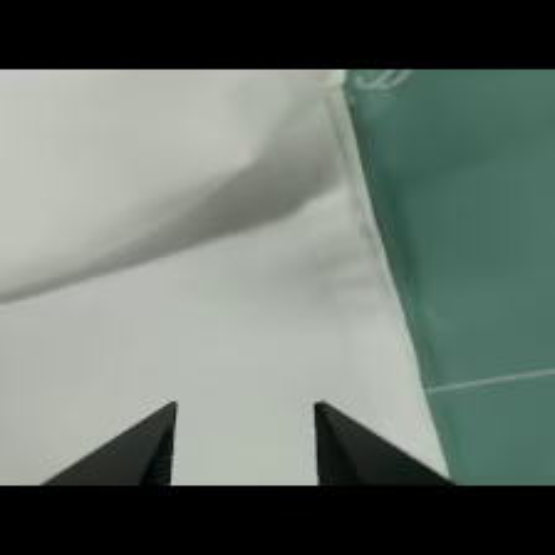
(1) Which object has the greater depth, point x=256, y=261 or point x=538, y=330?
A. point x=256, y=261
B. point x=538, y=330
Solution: A.
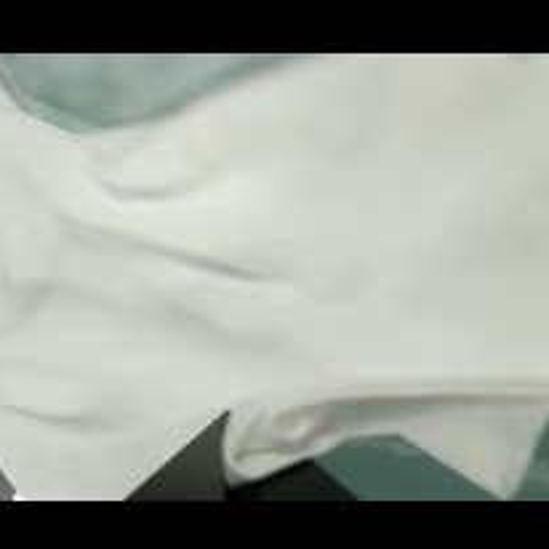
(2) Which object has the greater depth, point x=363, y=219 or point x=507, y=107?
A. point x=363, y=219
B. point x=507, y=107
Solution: A.
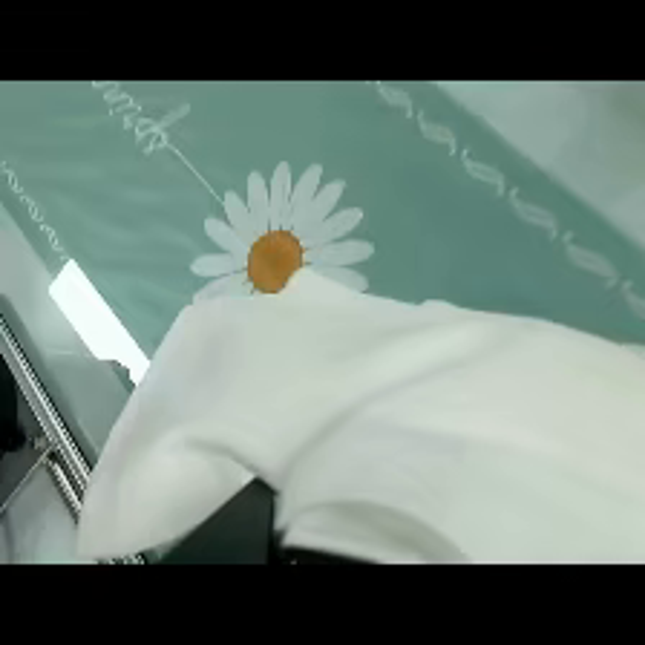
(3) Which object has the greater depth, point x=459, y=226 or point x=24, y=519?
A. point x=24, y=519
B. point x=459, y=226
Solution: A.
